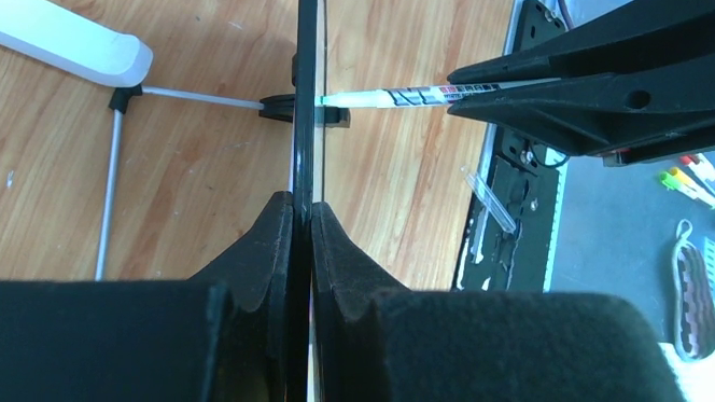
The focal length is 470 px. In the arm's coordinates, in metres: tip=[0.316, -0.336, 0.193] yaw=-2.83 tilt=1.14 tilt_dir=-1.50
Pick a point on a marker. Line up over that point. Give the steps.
Marker: pixel (426, 95)
Going straight down, the gripper lands at: (177, 224)
Offset right in the image ≈ 0.095 m
Offset up in the image ≈ 0.065 m
Image right, in the arm's axes = (cos(yaw), sin(yaw)) = (cos(-2.83), sin(-2.83)) = (-0.952, -0.307)
Image up, in the arm's axes = (-sin(yaw), cos(yaw)) = (0.307, -0.952)
Move = offset right × image right + offset up × image up = 0.095 × (-0.952, -0.307) + 0.065 × (0.307, -0.952) = (-0.070, -0.091) m
New position = tip + move = (0.316, -0.336) + (-0.070, -0.091) = (0.246, -0.427) m
Distance to move = √((-0.070)² + (-0.091)²) = 0.115 m
Lined up to begin with (within 0.02 m)? 0.115 ≥ 0.02, so no
